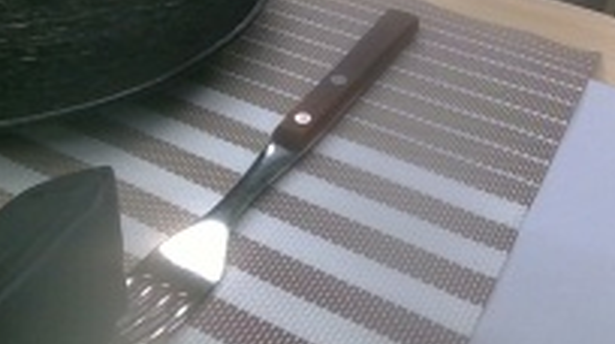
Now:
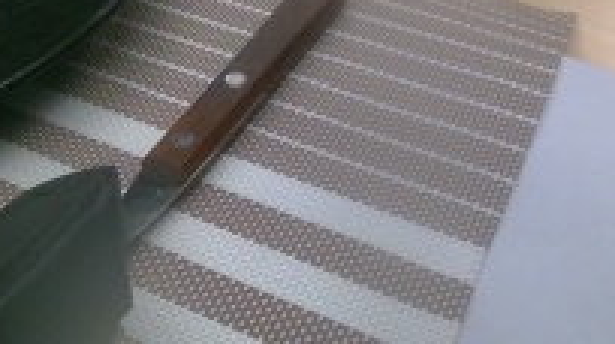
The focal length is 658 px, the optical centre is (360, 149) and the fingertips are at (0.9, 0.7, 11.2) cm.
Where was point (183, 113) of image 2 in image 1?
[298, 104]
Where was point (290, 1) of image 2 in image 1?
[376, 29]
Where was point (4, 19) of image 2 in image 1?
[161, 30]
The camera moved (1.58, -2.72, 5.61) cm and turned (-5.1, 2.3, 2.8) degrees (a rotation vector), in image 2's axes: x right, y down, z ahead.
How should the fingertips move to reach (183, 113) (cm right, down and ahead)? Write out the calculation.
Same point in image 1: (298, 104)
Lens distortion: small
Corrected for the turn = (298, 104) rotated by (5.1, -2.3, -2.8) degrees = (267, 48)
Shift in x = 267 - 183 = 84 px
Pixels from centre = 267 - 360 = -93 px
Depth = (focal length * move right - pixels from centre * move ahead) / shift = (658 * 1.58 - (-93) * 5.61) / 84 = (1039.64 - (-521.73)) / 84 = 1561.37 / 84 = 18.6 cm
Right of the camera = (x - centre x) * depth / focal length = (183 - 360) * 18.6 / 658 = -5.0 cm
Down from the camera = (y - centre y) * depth / focal length = (113 - 149) * 18.6 / 658 = -1.0 cm
Offset = (right, down, depth) - fingertips = (-5.0, -1.0, 18.6) - (0.9, 0.7, 11.2) = (-5.9, -1.7, 7.4) cm
Between the fingers? no
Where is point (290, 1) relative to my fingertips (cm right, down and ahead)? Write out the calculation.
Same point in image 1: (376, 29)
Lens distortion: small
Corrected for the turn = (376, 29) rotated by (5.1, -2.3, -2.8) degrees = (342, -33)
Shift in x = 342 - 290 = 52 px
Pixels from centre = 342 - 360 = -18 px
Depth = (focal length * move right - pixels from centre * move ahead) / shift = (658 * 1.58 - (-18) * 5.61) / 52 = (1039.64 - (-100.98)) / 52 = 1140.62 / 52 = 21.9 cm
Right of the camera = (x - centre x) * depth / focal length = (290 - 360) * 21.9 / 658 = -2.3 cm
Down from the camera = (y - centre y) * depth / focal length = (1 - 149) * 21.9 / 658 = -4.9 cm
Offset = (right, down, depth) - fingertips = (-2.3, -4.9, 21.9) - (0.9, 0.7, 11.2) = (-3.2, -5.6, 10.7) cm
Between the fingers? no
